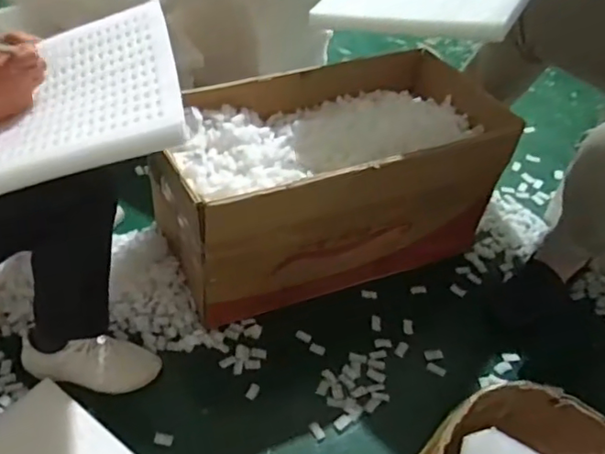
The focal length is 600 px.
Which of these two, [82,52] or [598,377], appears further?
[598,377]

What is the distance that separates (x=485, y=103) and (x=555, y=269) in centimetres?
34.3

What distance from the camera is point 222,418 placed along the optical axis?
974mm

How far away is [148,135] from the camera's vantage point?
2.296ft

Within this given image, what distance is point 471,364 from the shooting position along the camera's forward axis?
4.378 feet

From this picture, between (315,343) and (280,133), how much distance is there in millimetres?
406

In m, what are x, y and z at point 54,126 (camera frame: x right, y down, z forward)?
(-0.321, -0.130, 0.737)

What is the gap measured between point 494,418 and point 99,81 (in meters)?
0.648

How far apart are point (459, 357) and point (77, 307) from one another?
831 millimetres

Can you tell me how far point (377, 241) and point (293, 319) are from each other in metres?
0.257

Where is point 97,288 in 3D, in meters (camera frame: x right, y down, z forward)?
(-0.318, 0.095, 0.884)

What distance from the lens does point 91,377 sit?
0.952 metres

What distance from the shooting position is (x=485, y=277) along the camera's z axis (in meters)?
1.331

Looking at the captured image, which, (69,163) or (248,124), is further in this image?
(248,124)

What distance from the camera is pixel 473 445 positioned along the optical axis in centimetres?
42.4

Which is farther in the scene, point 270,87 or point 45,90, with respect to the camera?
point 270,87

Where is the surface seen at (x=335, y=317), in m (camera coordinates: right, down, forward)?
(0.057, 0.172, 1.140)

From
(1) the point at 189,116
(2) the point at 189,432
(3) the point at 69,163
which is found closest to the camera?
(3) the point at 69,163

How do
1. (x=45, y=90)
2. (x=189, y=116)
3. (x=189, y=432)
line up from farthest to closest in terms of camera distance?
(x=189, y=116)
(x=189, y=432)
(x=45, y=90)

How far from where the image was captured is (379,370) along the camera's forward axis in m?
1.072

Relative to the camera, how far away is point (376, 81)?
4.169ft

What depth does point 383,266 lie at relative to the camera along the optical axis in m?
1.309

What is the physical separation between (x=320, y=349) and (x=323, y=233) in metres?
0.227
